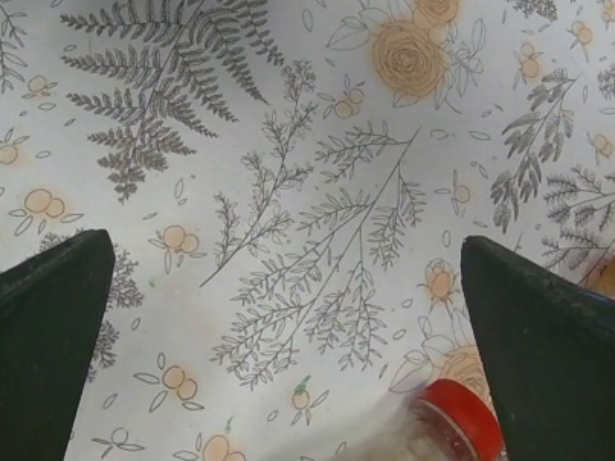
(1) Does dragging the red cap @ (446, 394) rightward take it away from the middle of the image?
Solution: Yes
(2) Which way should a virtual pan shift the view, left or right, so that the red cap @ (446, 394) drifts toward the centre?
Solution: Right
